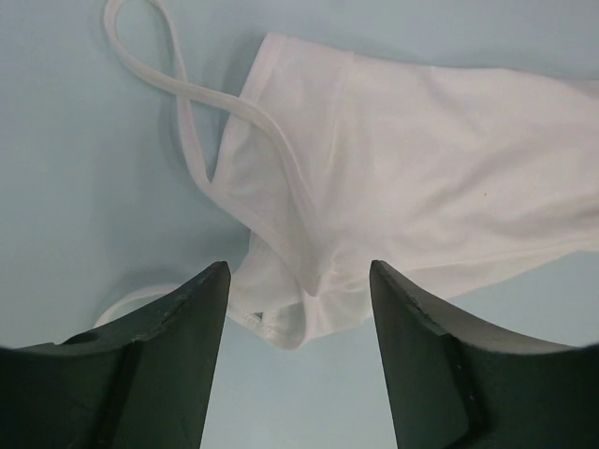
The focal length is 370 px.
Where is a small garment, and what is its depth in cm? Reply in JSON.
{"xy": [454, 175], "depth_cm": 21.1}
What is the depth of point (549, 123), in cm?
22.5
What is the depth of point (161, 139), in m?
0.177
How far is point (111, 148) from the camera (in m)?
0.172
